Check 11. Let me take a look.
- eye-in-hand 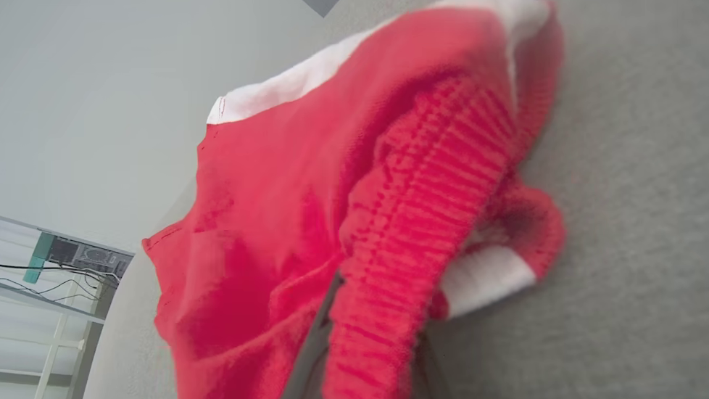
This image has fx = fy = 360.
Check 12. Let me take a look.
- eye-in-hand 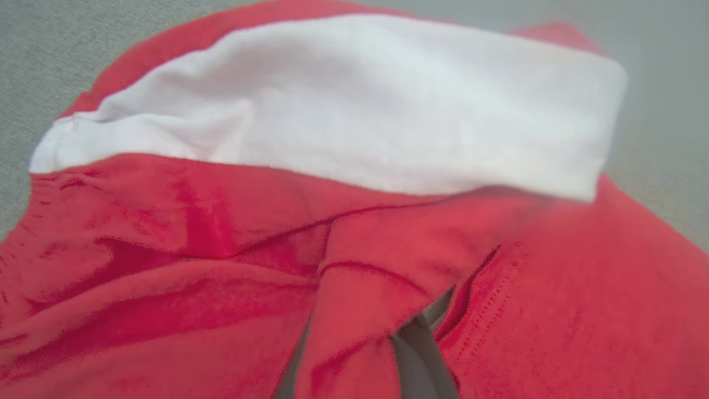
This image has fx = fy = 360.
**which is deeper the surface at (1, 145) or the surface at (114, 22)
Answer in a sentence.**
The surface at (114, 22) is more distant.

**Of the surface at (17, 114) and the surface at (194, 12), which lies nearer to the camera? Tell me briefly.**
the surface at (17, 114)

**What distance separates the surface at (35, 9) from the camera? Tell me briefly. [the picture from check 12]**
23.2 cm from the camera.

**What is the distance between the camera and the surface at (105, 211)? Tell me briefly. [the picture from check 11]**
Roughly 92.6 cm from the viewpoint.

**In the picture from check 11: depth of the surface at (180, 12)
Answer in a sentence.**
I'd say 56.9 cm.

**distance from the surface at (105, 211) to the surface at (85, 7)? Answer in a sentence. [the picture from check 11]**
That's roughly 54.0 cm.

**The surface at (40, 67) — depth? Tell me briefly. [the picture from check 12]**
Roughly 20.7 cm.

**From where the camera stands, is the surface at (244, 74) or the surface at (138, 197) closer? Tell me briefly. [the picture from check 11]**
Looks like the surface at (244, 74).

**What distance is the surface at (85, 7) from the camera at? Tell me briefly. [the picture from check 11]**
55.9 cm from the camera.

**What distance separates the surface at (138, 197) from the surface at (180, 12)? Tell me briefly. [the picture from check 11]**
Close to 50.3 cm.

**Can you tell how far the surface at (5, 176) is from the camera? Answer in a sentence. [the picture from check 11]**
The camera is 81.2 cm from the surface at (5, 176).

